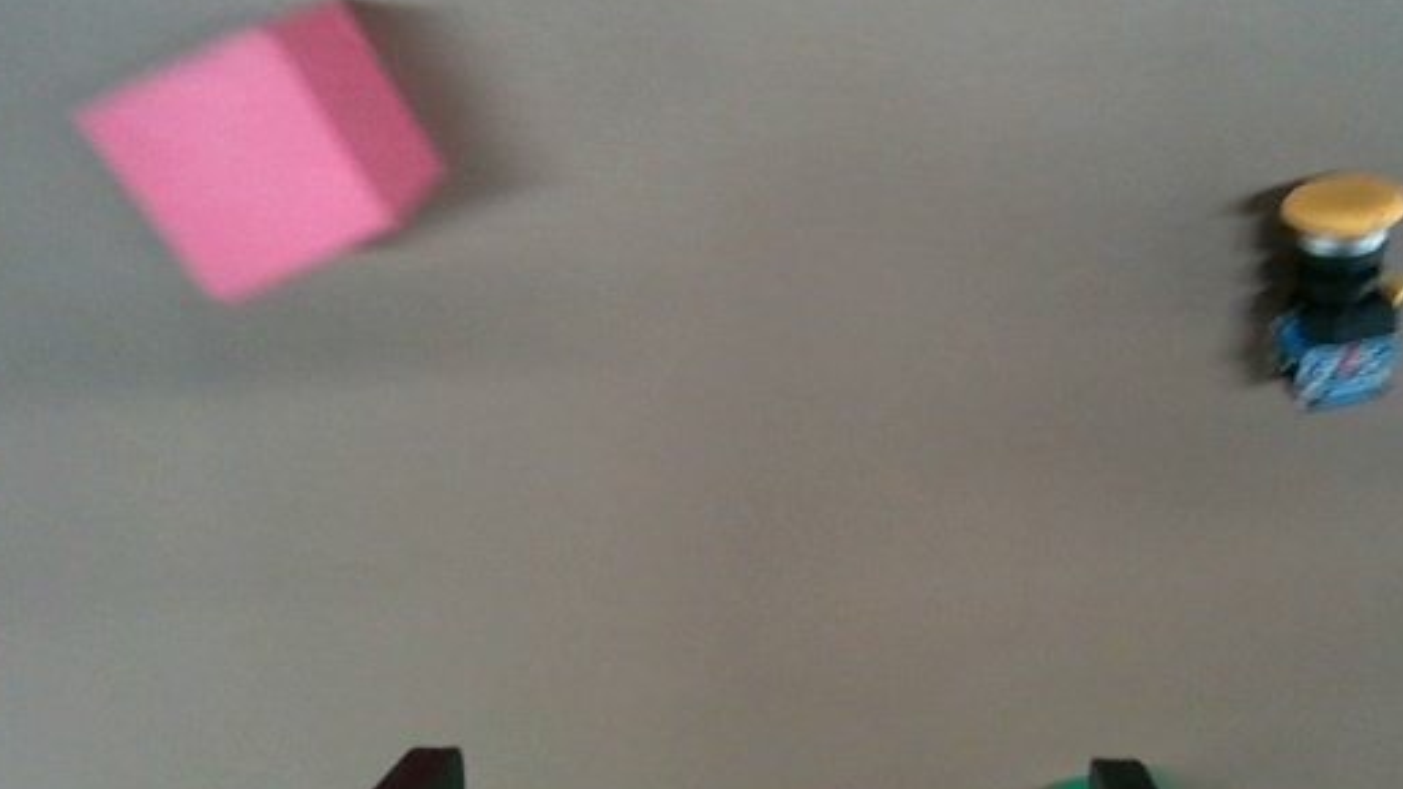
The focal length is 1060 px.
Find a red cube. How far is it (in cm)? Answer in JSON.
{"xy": [257, 148], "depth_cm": 28.4}
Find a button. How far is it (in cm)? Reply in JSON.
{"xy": [1341, 282], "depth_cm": 36.1}
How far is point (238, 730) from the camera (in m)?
0.456
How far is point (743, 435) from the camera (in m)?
0.406
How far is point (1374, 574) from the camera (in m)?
0.462
